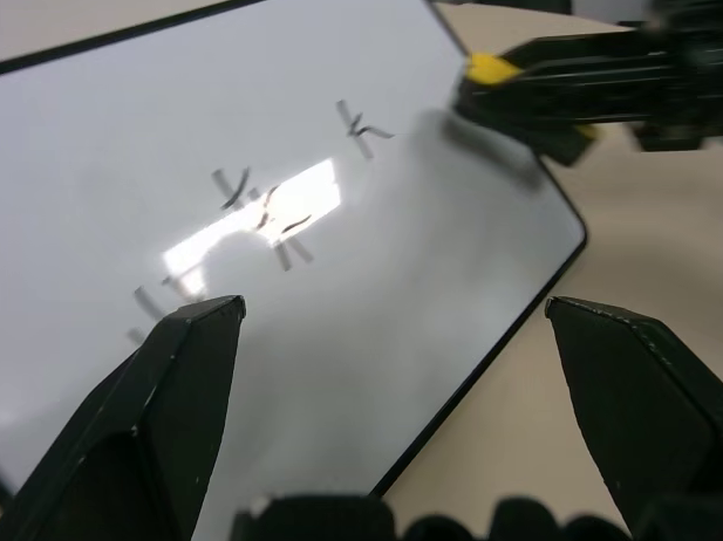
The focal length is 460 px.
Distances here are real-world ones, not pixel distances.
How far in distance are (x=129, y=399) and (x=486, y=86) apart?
0.617 feet

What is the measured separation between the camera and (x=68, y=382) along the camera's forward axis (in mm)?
140

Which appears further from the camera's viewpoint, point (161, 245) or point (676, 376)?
point (161, 245)

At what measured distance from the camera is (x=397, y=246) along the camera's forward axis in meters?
0.21

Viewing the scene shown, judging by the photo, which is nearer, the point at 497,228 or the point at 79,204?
the point at 79,204

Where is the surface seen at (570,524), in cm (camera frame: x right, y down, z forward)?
(2.6, 3.1, 5.6)

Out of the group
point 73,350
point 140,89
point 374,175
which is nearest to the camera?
point 73,350

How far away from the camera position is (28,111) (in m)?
0.15

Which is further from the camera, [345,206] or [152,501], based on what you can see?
[345,206]

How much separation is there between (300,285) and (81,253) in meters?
0.08

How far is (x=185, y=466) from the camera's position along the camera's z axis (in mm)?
70

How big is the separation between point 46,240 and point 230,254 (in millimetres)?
59

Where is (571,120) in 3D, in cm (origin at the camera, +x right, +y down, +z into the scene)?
(9.1, -6.6, 20.0)

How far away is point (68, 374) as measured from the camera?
0.14 m

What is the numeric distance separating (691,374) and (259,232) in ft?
0.48

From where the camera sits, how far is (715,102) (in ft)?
0.60

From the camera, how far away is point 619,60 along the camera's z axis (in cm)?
19.3

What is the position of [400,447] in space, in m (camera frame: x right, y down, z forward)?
(0.015, 0.071, 0.183)

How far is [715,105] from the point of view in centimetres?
18.4

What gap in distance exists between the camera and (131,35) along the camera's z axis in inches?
7.02

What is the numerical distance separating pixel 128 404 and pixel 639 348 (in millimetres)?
77

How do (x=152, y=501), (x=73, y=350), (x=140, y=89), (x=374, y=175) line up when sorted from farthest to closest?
(x=374, y=175) → (x=140, y=89) → (x=73, y=350) → (x=152, y=501)

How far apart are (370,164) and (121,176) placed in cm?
10.5
